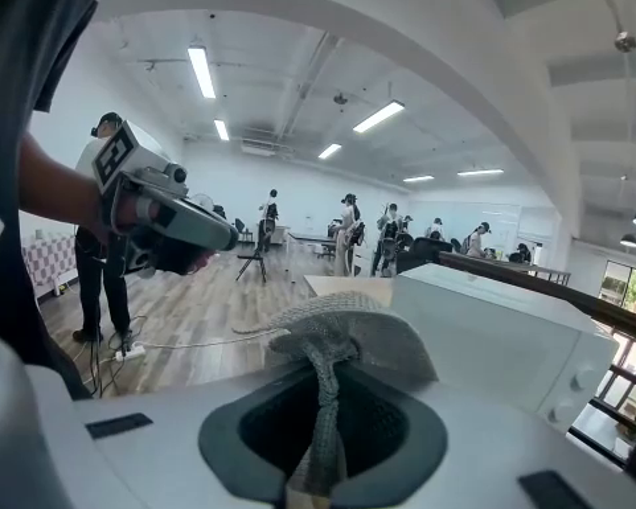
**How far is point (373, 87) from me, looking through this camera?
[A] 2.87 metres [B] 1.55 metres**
A

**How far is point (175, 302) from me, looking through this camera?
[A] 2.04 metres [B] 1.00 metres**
A

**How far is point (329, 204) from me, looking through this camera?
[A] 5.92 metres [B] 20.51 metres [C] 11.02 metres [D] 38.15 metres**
A

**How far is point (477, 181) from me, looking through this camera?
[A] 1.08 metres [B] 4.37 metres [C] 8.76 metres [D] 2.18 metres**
B

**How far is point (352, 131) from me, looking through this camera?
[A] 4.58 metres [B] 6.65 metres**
A

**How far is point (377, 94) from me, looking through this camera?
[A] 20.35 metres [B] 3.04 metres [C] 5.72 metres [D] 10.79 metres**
B

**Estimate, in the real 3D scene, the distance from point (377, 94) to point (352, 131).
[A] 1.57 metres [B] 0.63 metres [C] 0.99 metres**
A

